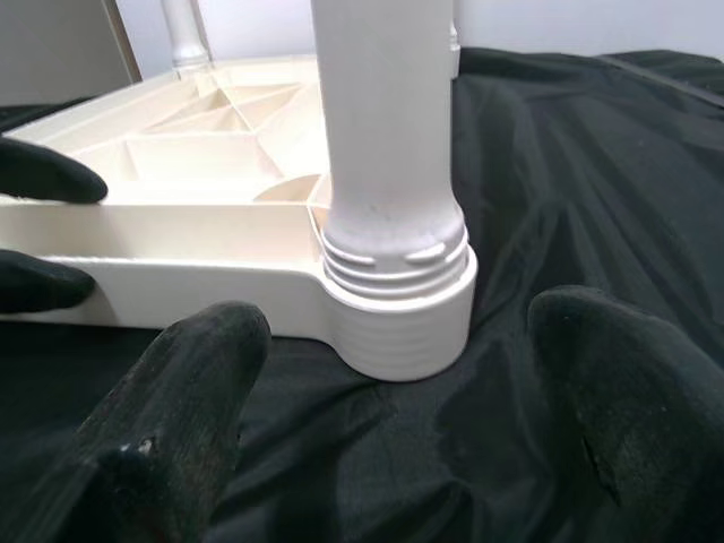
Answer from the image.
- Which one is more distant from the lens: the surface at column 437, row 213 or the surface at column 692, row 212?
- the surface at column 692, row 212
- The surface at column 376, row 259: less than 6.3 centimetres from camera?
- no
- How much distance lies between the surface at column 413, row 132 and the surface at column 317, row 278, point to point? Roughly is fine. Say it as you would aloud.
- six centimetres
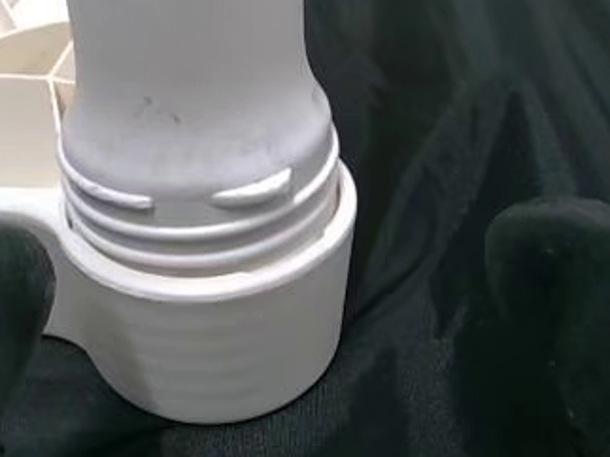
- Which one is more distant from the lens: the surface at column 427, row 114 or the surface at column 238, row 27?
- the surface at column 427, row 114
- The surface at column 558, row 186: less than 9.2 centimetres from camera?
- no
- How much distance lies between the surface at column 427, row 114 and the surface at column 184, row 442, point to point? Roughly is fine. Say it as you would aloud.
- thirteen centimetres
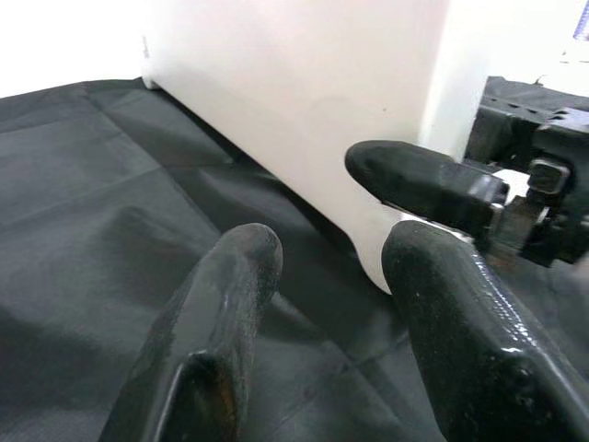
- Which one is more distant from the lens: the surface at column 467, row 109 or the surface at column 224, row 429?
- the surface at column 467, row 109
- The surface at column 17, row 262: less than 9.4 centimetres from camera?
- no
- How much distance lies between the surface at column 563, row 239 and the surface at column 71, row 319, point to point? Roughly is fine. Say it as you would aloud.
- twenty-three centimetres
